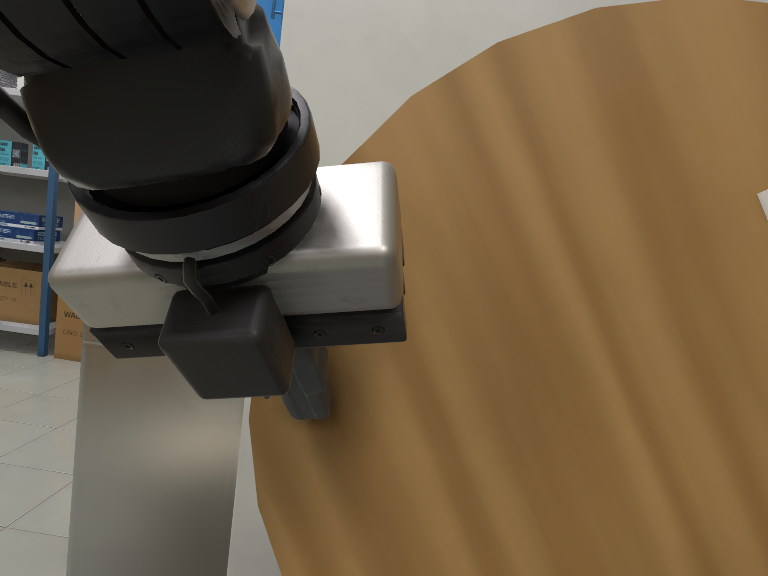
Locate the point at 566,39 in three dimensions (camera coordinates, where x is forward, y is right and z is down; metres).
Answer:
(0.255, 0.089, -0.122)

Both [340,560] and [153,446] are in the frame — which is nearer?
[340,560]

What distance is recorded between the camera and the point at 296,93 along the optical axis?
157mm

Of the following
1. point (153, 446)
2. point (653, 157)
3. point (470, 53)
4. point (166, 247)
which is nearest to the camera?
point (166, 247)

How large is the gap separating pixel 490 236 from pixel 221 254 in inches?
6.26

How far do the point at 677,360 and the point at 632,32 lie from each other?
0.538ft

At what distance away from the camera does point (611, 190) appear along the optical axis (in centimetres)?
26.0

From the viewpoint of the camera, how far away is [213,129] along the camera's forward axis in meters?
0.121

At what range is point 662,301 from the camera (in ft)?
0.862

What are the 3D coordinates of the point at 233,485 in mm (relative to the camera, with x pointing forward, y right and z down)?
(862, -249, 327)

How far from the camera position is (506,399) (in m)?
0.273

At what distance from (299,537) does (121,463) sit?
722 mm

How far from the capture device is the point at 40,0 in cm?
9.2

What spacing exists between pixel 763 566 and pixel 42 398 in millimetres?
2615

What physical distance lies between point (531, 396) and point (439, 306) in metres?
0.067

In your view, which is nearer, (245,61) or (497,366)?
(245,61)

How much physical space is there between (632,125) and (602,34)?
0.152 feet

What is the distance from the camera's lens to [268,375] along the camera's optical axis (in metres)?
0.163

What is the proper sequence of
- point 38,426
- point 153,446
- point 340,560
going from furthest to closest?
1. point 38,426
2. point 153,446
3. point 340,560

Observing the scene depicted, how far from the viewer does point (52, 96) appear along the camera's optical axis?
11.7 cm

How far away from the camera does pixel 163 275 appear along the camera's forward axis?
0.149 m

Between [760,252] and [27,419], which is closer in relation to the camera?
[760,252]

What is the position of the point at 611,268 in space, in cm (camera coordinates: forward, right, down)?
(26.3, 11.5, -1.0)
